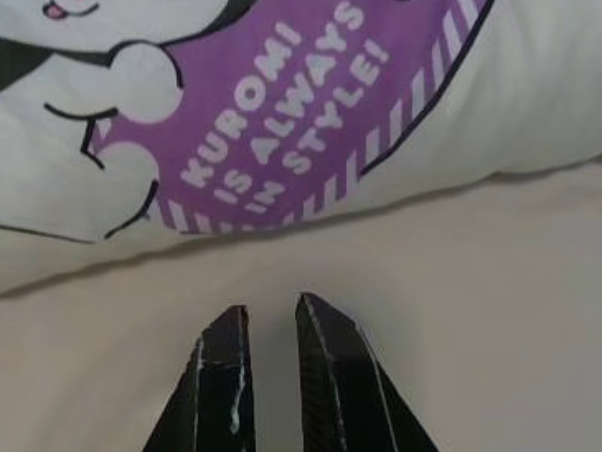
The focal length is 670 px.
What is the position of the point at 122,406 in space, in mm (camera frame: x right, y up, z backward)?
(-67, -68, -248)

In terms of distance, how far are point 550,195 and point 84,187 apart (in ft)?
0.59

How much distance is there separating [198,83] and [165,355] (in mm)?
107

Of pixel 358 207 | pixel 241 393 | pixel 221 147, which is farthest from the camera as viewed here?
pixel 358 207

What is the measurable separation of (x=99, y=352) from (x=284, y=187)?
0.326 ft

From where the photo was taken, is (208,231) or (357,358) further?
(208,231)

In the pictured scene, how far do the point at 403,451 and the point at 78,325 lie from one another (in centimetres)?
20.9

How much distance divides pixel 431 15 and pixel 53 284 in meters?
0.18

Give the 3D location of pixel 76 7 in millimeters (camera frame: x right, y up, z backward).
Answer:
(-73, 72, -212)

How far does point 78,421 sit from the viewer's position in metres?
0.25

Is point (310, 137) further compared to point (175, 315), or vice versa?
point (175, 315)

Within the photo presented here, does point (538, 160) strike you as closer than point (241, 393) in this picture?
No

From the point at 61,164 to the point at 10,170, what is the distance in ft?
0.06

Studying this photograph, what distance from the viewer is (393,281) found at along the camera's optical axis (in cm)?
26.3

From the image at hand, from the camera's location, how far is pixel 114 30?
0.21 m

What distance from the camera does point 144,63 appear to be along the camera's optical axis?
0.681ft

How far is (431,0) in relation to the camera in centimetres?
22.0

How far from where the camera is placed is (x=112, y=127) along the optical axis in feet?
0.68

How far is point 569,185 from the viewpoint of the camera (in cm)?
27.8

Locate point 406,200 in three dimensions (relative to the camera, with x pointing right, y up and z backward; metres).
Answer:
(0.041, 0.010, -0.275)

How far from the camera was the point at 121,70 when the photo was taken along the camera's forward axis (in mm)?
207

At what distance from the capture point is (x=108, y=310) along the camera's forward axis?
10.36 inches

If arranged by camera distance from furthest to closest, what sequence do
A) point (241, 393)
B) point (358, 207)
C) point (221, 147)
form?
point (358, 207) > point (221, 147) > point (241, 393)
